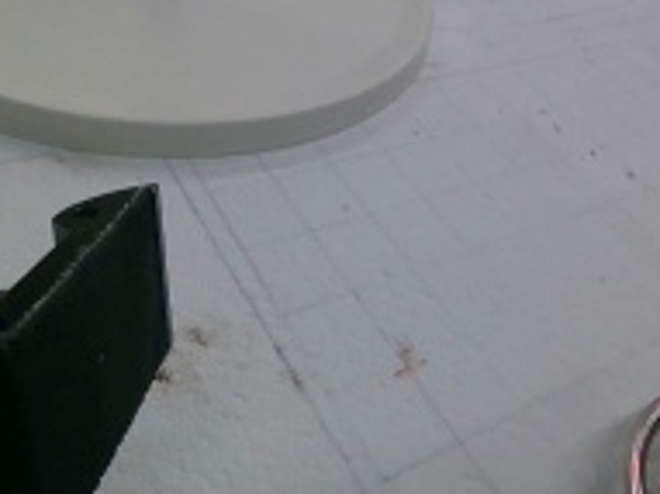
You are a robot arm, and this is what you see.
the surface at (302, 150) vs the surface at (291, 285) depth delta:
4 cm.
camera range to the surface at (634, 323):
20 cm.
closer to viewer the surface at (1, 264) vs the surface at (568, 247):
The surface at (1, 264).
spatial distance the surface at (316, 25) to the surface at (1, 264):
14 cm.
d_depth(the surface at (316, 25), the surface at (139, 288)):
17 cm.
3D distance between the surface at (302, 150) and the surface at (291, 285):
6 cm.
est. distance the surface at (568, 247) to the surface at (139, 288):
16 cm.
